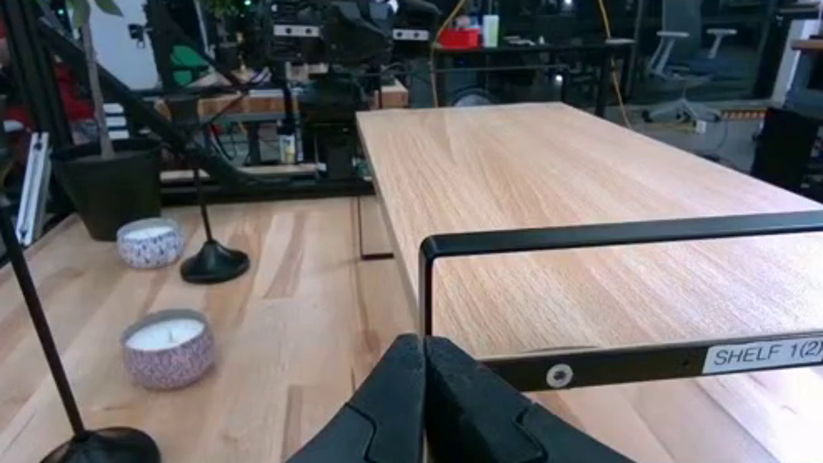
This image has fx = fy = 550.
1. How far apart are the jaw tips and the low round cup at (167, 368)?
About 304 millimeters from the low round cup at (167, 368).
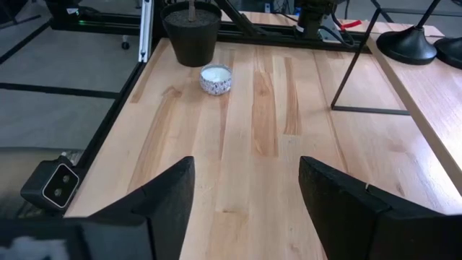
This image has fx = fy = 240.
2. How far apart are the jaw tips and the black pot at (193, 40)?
About 398 millimeters from the black pot at (193, 40).
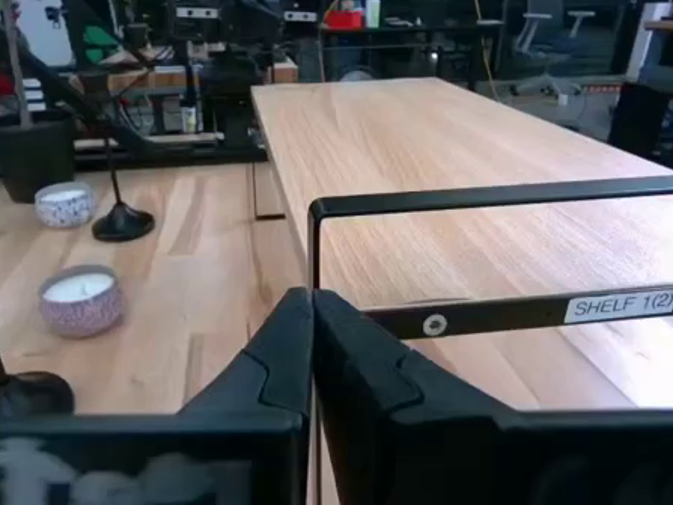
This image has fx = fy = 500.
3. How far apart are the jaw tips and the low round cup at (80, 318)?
About 304 millimeters from the low round cup at (80, 318).
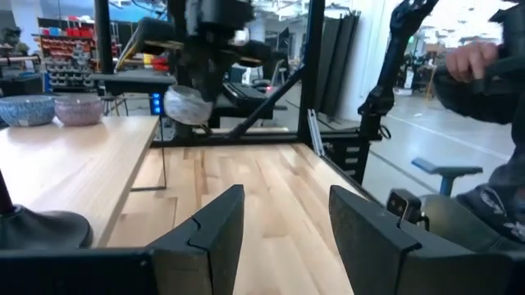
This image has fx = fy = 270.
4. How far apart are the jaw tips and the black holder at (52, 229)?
About 146 millimeters from the black holder at (52, 229).
